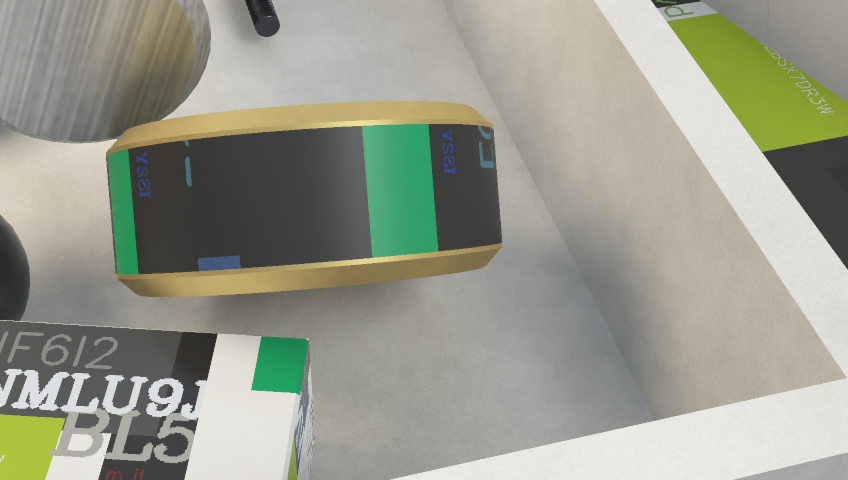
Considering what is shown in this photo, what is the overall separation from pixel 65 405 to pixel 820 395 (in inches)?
5.36

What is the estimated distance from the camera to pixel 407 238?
0.713 ft

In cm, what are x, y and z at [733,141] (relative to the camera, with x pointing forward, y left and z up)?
(22.3, -6.1, 1.9)

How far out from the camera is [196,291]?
0.220 m

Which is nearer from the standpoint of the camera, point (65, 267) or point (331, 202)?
point (331, 202)

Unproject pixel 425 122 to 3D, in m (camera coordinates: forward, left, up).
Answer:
(0.221, 0.000, 0.023)

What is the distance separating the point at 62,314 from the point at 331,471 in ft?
0.267

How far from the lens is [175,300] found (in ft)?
0.931

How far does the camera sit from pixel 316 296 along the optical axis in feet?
0.939

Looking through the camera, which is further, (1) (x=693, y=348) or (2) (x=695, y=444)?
(1) (x=693, y=348)

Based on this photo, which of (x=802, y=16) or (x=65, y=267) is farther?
(x=802, y=16)

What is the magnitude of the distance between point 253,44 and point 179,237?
0.156 m

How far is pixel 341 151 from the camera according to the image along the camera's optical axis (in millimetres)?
212

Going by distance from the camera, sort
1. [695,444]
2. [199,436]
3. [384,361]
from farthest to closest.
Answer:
[384,361] → [199,436] → [695,444]

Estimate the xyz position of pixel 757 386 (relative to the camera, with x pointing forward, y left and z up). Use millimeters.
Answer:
(212, -62, -27)

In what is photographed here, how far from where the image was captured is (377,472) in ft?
0.823

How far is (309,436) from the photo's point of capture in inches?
9.57

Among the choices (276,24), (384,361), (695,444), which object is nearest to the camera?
(695,444)

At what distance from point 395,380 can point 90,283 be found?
0.271 feet

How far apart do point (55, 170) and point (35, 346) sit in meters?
0.102

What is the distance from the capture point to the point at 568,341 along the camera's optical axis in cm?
27.9

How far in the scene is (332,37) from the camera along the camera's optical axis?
0.364m

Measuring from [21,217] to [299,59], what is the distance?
0.328ft
